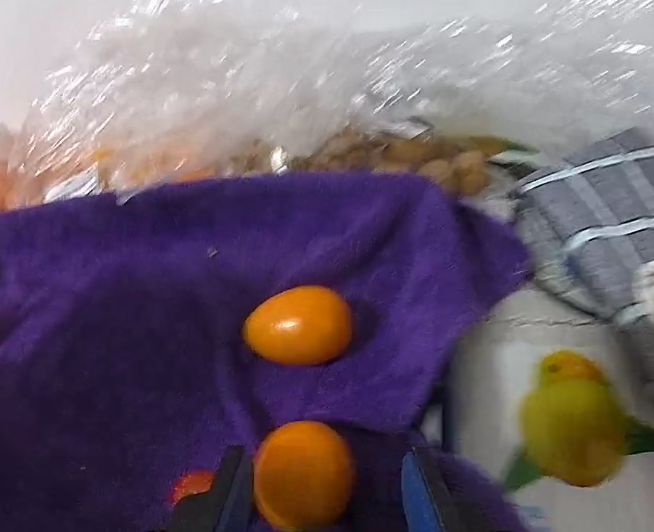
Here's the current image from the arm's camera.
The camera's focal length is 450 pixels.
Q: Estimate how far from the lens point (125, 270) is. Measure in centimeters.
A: Roughly 24.4cm from the viewpoint.
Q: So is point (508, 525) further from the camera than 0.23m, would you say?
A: No.
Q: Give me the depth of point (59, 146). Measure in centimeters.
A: The depth is 28.1cm.
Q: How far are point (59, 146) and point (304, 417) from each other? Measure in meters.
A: Approximately 0.269m.
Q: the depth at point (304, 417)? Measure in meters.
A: About 0.159m from the camera.
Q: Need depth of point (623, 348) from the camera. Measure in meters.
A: 0.175m from the camera.
